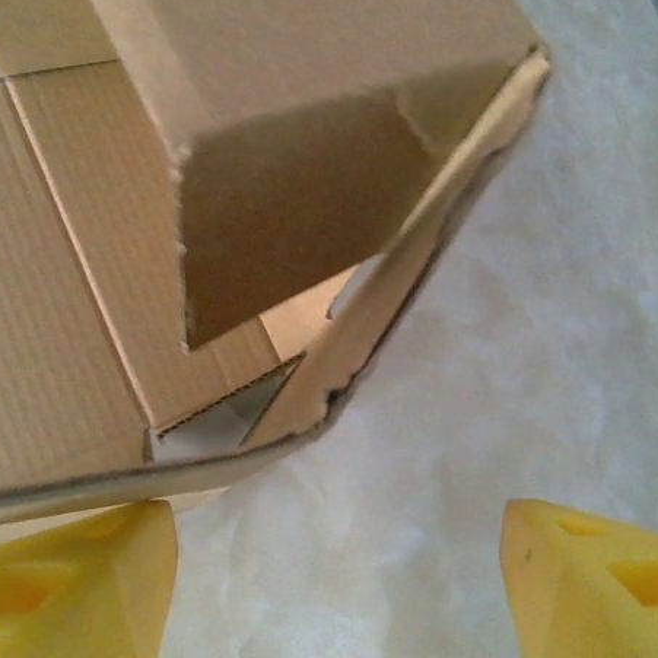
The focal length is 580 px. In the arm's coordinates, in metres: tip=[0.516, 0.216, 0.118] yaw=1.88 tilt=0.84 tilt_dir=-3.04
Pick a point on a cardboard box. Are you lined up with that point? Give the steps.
Cardboard box: pixel (10, 311)
Spot straight below the gripper: (269, 534)
Offset right in the image ≈ -0.089 m
Offset up in the image ≈ 0.069 m
Image right, in the arm's axes = (cos(yaw), sin(yaw)) = (cos(1.88), sin(1.88)) = (-0.304, 0.953)
Image up, in the arm's axes = (-sin(yaw), cos(yaw)) = (-0.953, -0.304)
Move = offset right × image right + offset up × image up = -0.089 × (-0.304, 0.953) + 0.069 × (-0.953, -0.304) = (-0.039, -0.106) m
New position = tip + move = (0.516, 0.216) + (-0.039, -0.106) = (0.477, 0.110) m
Length of the move = √((-0.039)² + (-0.106)²) = 0.113 m
Lined up (within 0.02 m)? 0.113 ≥ 0.02, so no
